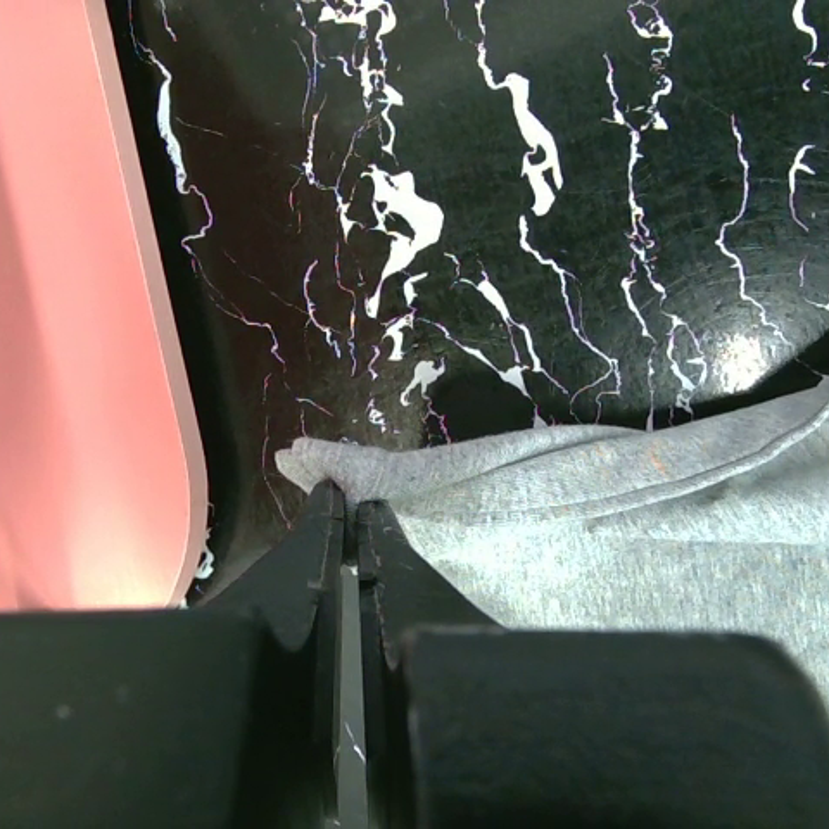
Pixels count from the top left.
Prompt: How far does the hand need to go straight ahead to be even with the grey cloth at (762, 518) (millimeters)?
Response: about 34 millimeters

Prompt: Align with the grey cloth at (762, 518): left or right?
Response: right

